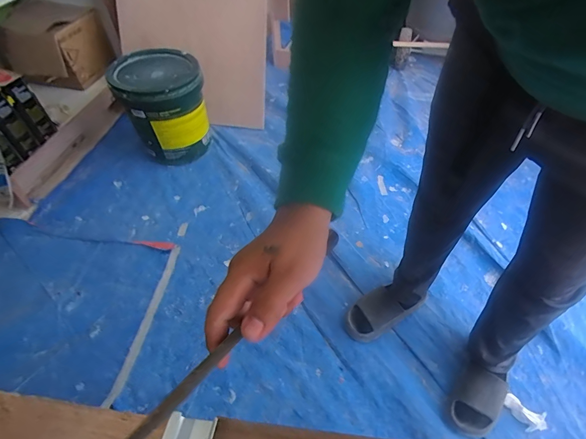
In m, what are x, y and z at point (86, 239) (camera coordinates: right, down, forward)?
(-0.653, 0.070, 1.193)

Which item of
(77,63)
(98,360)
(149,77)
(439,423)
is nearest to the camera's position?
(439,423)

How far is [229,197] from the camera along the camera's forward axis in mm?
1288

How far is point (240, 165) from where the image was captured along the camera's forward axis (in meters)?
1.37

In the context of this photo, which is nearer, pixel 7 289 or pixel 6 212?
pixel 7 289

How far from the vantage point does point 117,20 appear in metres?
1.44

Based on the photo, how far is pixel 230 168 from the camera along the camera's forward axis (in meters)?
1.37

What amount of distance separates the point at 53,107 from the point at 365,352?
1.43 meters

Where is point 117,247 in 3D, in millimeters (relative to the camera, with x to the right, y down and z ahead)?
(-545, 95, 1160)

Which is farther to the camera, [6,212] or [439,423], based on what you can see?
[6,212]

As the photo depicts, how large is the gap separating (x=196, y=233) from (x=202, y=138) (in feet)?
1.25

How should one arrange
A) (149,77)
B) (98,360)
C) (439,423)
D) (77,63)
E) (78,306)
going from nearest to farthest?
(439,423), (98,360), (78,306), (149,77), (77,63)

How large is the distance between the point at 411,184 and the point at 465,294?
18.38 inches

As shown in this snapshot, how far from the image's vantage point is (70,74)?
1.50 m

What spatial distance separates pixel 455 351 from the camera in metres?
0.89

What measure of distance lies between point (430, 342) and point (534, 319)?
0.34m

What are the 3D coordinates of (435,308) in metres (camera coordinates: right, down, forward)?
(0.430, 0.267, 0.983)

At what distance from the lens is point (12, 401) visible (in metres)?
0.30

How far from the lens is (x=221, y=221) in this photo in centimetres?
122.2

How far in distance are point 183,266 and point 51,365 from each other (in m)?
0.40

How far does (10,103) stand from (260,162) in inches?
30.41

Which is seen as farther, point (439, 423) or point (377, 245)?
point (377, 245)

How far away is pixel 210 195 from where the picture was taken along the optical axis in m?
1.31
